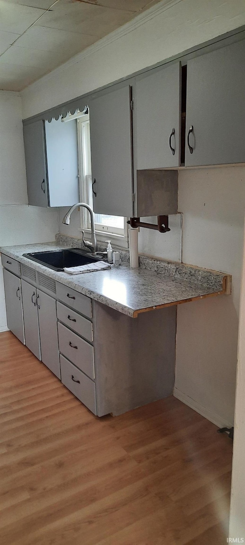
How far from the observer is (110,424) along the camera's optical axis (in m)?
2.51

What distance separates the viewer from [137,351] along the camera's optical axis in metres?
2.60

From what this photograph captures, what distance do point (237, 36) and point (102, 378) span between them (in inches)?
76.6

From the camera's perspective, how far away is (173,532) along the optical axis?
1739 millimetres

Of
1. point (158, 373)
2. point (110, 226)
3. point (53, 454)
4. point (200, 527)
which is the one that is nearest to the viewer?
point (200, 527)

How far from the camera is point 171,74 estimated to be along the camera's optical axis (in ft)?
6.62

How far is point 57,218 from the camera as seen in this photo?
14.0ft

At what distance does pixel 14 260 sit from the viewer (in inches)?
143

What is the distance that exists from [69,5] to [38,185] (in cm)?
187

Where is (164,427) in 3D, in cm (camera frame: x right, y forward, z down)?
(26, 247, 97)

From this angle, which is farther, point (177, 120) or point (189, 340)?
point (189, 340)

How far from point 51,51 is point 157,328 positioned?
211 cm

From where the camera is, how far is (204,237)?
2.35 meters

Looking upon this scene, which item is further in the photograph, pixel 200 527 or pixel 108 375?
pixel 108 375

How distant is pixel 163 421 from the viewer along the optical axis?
2.53 metres

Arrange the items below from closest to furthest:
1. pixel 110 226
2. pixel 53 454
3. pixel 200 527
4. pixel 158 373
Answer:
1. pixel 200 527
2. pixel 53 454
3. pixel 158 373
4. pixel 110 226

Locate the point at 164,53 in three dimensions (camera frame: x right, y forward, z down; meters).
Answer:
(0.23, 2.17, -1.20)

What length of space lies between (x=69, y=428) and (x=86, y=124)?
2.56 meters

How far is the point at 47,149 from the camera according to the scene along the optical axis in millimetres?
3568

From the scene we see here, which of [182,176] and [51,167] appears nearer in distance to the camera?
[182,176]

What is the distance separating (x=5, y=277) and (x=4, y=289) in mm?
158

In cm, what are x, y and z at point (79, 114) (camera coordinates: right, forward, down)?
(-34, 313, -125)

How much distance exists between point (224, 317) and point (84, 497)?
3.94 ft
